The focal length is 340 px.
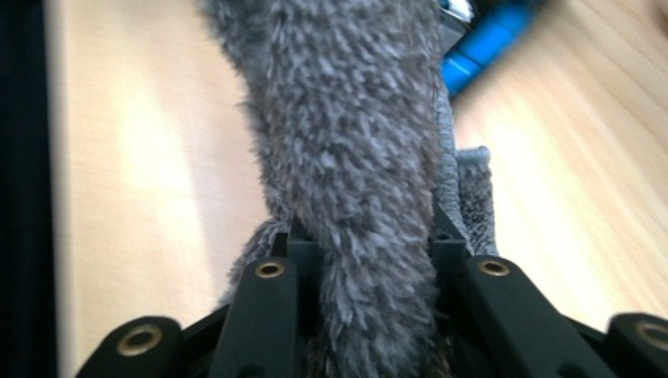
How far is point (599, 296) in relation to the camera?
0.380ft

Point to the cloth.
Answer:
(347, 118)

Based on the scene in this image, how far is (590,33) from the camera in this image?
0.533ft

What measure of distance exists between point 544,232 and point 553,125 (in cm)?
4.8

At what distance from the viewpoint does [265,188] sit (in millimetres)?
122

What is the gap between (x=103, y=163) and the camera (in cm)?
12.4

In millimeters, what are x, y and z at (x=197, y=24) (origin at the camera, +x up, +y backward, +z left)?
(73, -152, 60)

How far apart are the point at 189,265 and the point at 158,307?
16 mm

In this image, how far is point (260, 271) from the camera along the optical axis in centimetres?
6.9

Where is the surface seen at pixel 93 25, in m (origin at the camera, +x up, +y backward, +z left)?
(0.071, -0.148, 0.104)

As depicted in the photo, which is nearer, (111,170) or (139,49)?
(111,170)

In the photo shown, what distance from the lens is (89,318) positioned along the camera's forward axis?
0.345 ft

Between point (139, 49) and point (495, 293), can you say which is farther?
point (139, 49)

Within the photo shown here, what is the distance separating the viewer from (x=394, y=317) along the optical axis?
0.214ft

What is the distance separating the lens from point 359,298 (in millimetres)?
66

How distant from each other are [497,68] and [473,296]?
0.12 m

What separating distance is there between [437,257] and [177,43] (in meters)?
0.14

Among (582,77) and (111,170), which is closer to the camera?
(111,170)
